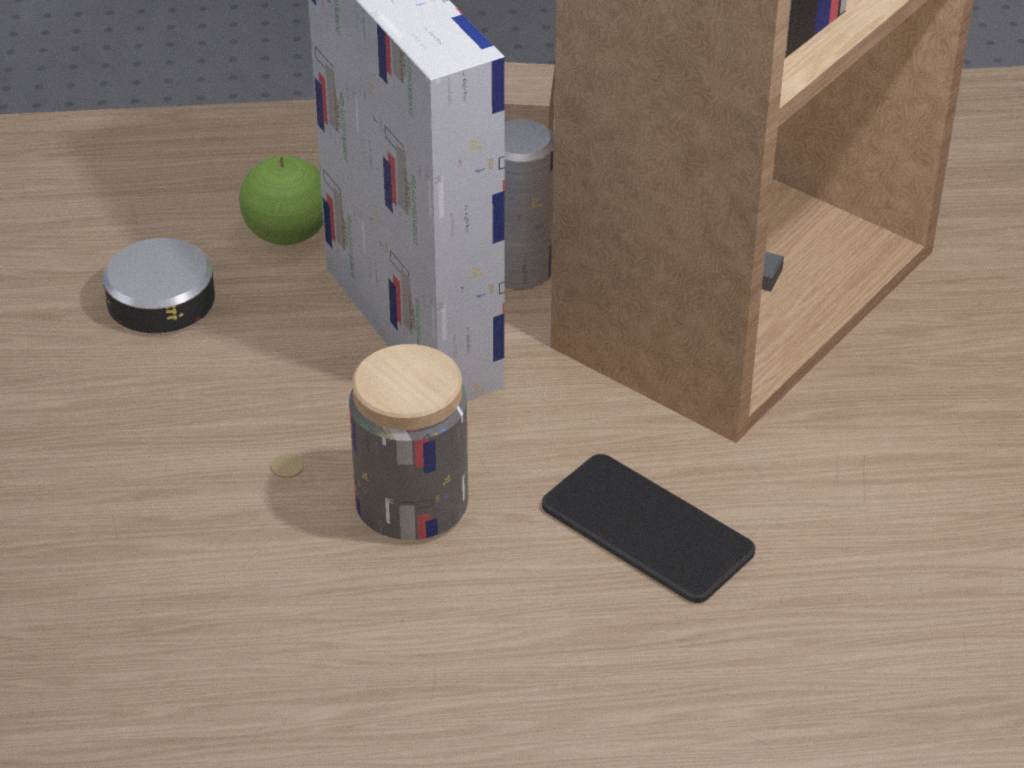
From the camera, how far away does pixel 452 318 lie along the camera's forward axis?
164.3cm

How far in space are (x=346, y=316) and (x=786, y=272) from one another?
1.147ft

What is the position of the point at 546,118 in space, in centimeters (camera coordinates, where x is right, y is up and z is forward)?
(2.8, 21.7, 185.2)

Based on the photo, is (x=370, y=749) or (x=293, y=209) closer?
(x=370, y=749)

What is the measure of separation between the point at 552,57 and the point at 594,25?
5.560 ft

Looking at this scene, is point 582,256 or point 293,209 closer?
point 582,256

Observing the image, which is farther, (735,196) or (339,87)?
(339,87)

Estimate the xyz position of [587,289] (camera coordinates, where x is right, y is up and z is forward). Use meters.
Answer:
(0.056, 0.070, 1.686)

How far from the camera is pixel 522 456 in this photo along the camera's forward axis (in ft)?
5.46

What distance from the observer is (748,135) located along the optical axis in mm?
1495

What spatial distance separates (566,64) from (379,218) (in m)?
0.20

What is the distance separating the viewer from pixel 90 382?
67.78 inches

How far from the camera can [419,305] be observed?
1.66 meters

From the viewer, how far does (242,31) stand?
3.26 m

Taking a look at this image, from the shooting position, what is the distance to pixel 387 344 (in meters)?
1.75

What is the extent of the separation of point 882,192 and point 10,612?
760mm

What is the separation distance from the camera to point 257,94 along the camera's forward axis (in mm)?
3142
